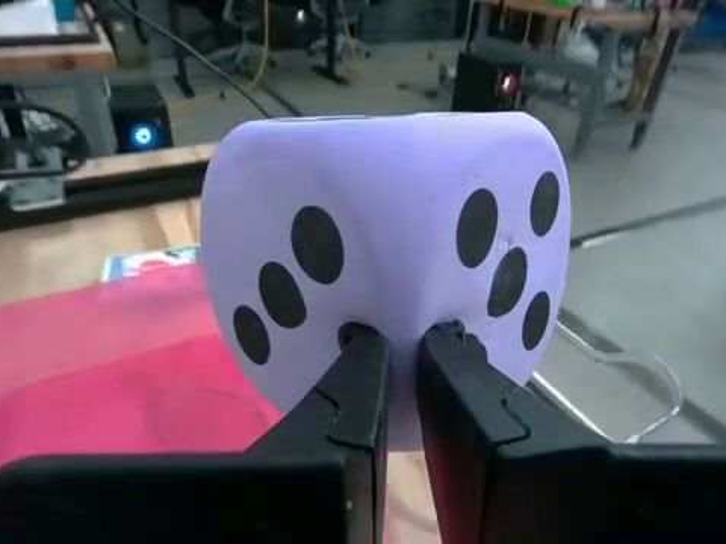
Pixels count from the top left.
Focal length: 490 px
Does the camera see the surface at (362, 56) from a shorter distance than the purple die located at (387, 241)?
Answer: no
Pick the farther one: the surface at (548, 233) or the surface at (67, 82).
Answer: surface at (67, 82)
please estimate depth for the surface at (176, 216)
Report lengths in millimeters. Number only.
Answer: 571
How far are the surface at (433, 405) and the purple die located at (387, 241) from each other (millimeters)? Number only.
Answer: 32
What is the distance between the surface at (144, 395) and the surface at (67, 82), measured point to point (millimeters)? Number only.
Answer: 1399
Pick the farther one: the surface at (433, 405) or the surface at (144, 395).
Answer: surface at (144, 395)
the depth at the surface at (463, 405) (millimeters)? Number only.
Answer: 73
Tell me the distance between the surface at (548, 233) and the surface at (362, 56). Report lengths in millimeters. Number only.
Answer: 5204
